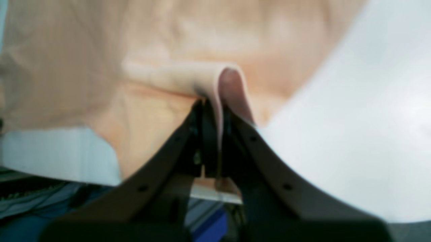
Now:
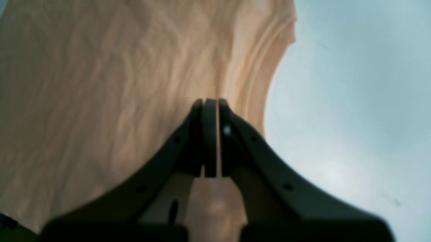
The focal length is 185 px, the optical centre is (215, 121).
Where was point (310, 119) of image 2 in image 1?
out of view
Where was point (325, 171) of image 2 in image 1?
out of view
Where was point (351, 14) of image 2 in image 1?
out of view
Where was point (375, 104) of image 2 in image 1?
out of view
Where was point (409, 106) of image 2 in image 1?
out of view
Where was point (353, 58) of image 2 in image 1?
out of view
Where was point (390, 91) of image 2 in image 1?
out of view
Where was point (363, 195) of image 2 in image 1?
out of view
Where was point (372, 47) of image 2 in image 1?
out of view
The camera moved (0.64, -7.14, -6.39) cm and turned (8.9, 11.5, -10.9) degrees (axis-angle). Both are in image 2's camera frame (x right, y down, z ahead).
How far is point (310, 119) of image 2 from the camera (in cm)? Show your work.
Match in image 1: out of view, so can't triangulate
Estimated depth ≈ 19.5 cm
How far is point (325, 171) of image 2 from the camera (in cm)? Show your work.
Match in image 1: out of view, so can't triangulate
Estimated depth ≈ 18.4 cm
